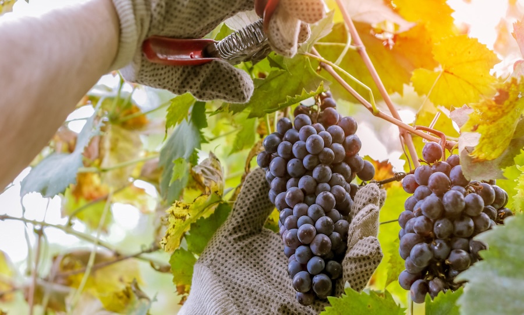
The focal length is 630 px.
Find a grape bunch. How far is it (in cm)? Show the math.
Location: (314, 192)
Edges: (309, 304), (321, 94)
Apparent size = sqrt((321 - 309)^2 + (304 - 94)^2) = 210 px
Physical size ≈ 17.0 cm
Depth = focal length * physical size / apparent size = 630 * 17.0 / 210 = 51.0 cm
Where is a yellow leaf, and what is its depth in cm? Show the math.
Location: (199, 203)
Edges: (165, 249), (219, 163)
Apparent size = sqrt((219 - 165)^2 + (249 - 163)^2) = 102 px
Physical size ≈ 9.9 cm
Depth = focal length * physical size / apparent size = 630 * 9.9 / 102 = 61.1 cm
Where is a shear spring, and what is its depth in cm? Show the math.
Location: (243, 45)
Edges: (208, 55), (266, 38)
Apparent size = sqrt((266 - 208)^2 + (55 - 38)^2) = 60 px
Physical size ≈ 4.7 cm
Depth = focal length * physical size / apparent size = 630 * 4.7 / 60 = 49.4 cm
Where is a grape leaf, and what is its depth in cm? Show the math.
Location: (381, 57)
Edges: (325, 58), (430, 55)
Apparent size = sqrt((430 - 325)^2 + (58 - 55)^2) = 105 px
Physical size ≈ 10.8 cm
Depth = focal length * physical size / apparent size = 630 * 10.8 / 105 = 64.8 cm
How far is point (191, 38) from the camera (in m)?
0.490
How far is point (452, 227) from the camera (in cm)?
44.6
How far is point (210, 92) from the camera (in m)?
0.503
